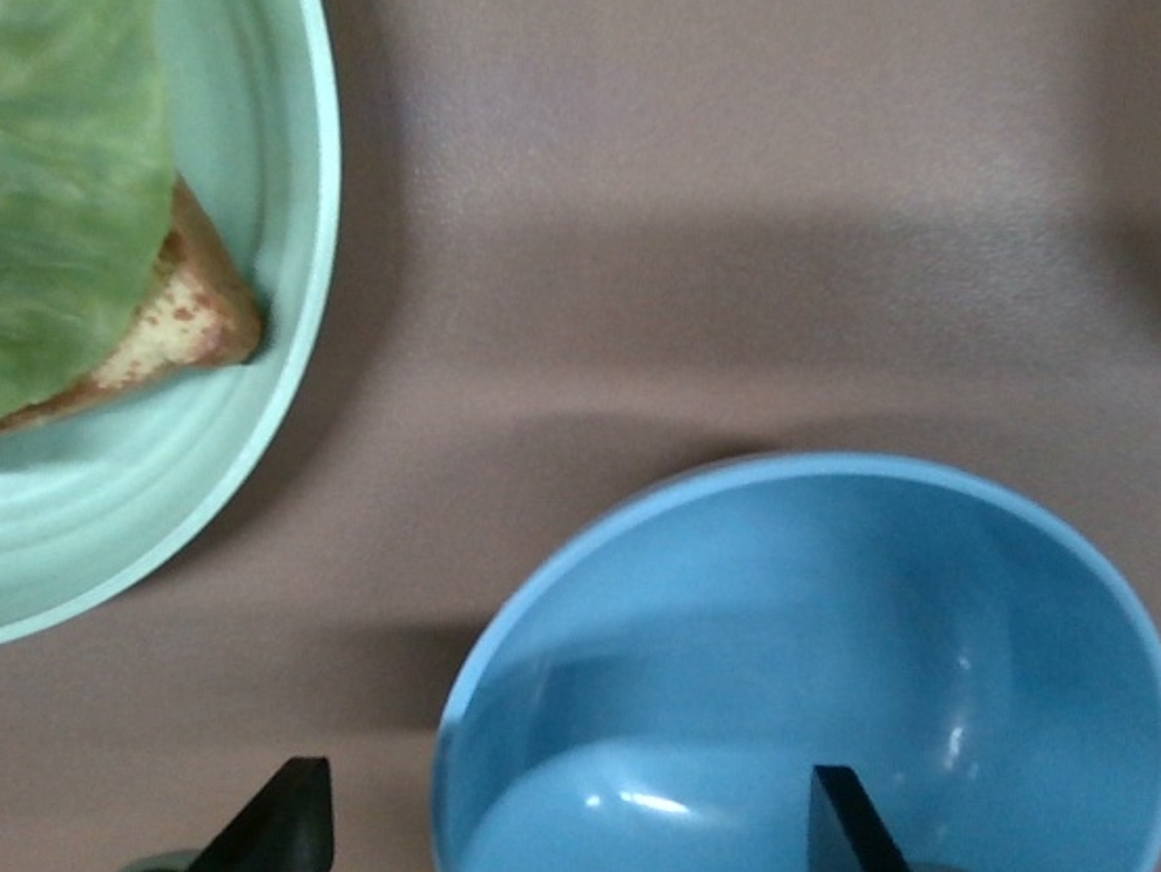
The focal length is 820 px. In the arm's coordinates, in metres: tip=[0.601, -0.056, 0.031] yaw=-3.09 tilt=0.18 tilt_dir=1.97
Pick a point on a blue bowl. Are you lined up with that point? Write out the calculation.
Blue bowl: at (776, 617)
Spot straight below the gripper: (571, 742)
Gap right in the image ≈ 0.048 m
Gap up in the image ≈ 0.027 m
Image right, in the arm's axes = (cos(yaw), sin(yaw)) = (cos(-3.09), sin(-3.09)) = (-0.999, -0.052)
Image up, in the arm's axes = (-sin(yaw), cos(yaw)) = (0.052, -0.999)
Move = gap right × image right + gap up × image up = 0.048 × (-0.999, -0.052) + 0.027 × (0.052, -0.999) = (-0.047, -0.029) m
New position = tip + move = (0.601, -0.056) + (-0.047, -0.029) = (0.554, -0.085) m
Length of the move = √((-0.047)² + (-0.029)²) = 0.055 m
Lined up (within 0.02 m)? 0.055 ≥ 0.02, so no
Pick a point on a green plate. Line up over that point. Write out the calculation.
Green plate: at (63, 512)
Spot straight below the gripper: (571, 742)
Gap right in the image ≈ -0.105 m
Gap up in the image ≈ 0.058 m
Image right, in the arm's axes = (cos(yaw), sin(yaw)) = (cos(-3.09), sin(-3.09)) = (-0.999, -0.052)
Image up, in the arm's axes = (-sin(yaw), cos(yaw)) = (0.052, -0.999)
Move = gap right × image right + gap up × image up = -0.105 × (-0.999, -0.052) + 0.058 × (0.052, -0.999) = (0.108, -0.052) m
New position = tip + move = (0.601, -0.056) + (0.108, -0.052) = (0.709, -0.108) m
Length of the move = √(0.108² + (-0.052)²) = 0.120 m
Lined up before the move (within 0.02 m)? 0.120 ≥ 0.02, so no
